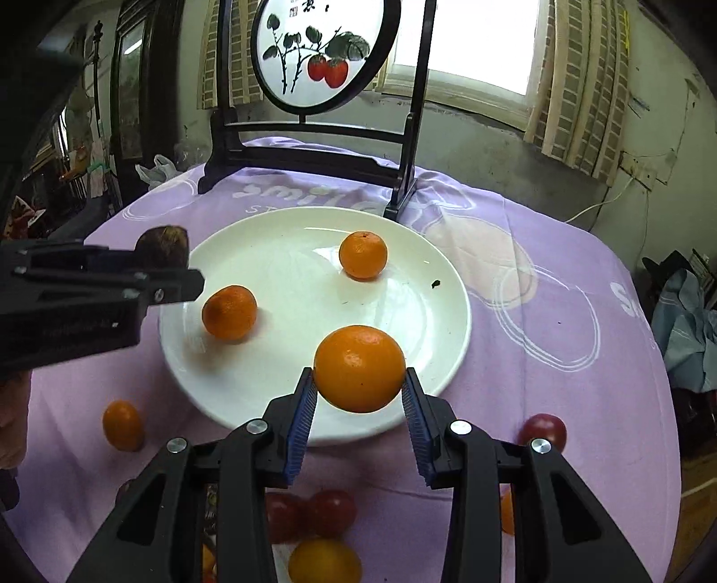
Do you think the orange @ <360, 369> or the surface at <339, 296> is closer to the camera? orange @ <360, 369>
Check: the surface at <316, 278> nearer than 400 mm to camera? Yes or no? Yes.
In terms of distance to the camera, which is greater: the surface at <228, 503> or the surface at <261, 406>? surface at <261, 406>
